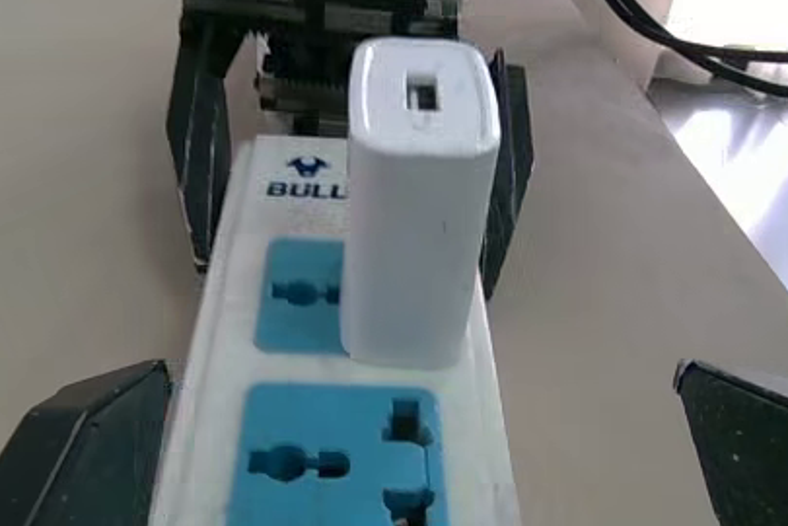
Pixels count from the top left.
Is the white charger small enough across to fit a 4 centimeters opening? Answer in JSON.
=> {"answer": true}
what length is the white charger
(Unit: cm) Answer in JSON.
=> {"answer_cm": 5.4}
